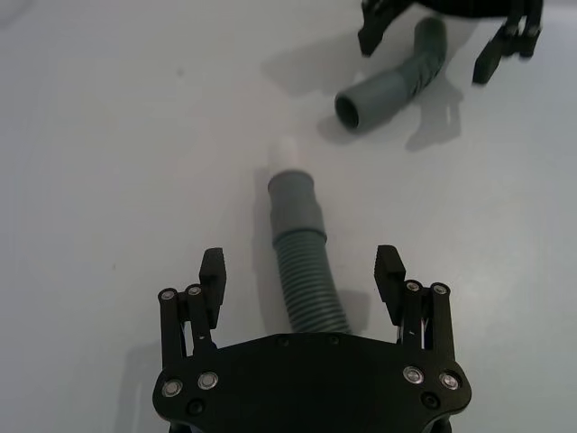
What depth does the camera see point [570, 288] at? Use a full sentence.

Along the camera's viewing axis, point [570, 288] is 19.7 cm out.

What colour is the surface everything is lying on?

White or pale grey

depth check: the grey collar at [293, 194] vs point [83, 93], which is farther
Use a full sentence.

Checking the grey collar at [293, 194] against point [83, 93], the farther from the camera turns out to be point [83, 93].

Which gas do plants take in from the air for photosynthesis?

Carbon dioxide

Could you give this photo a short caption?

Two robot grippers above hose pieces

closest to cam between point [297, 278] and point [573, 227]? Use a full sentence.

Checking point [297, 278] against point [573, 227], the one with less depth is point [297, 278].

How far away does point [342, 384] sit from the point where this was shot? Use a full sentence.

The distance between the lens and point [342, 384] is 8.6 cm.

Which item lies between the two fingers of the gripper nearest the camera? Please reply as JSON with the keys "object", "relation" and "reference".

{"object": "ribbed hose", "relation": "between", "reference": "fingers of the nearest gripper"}

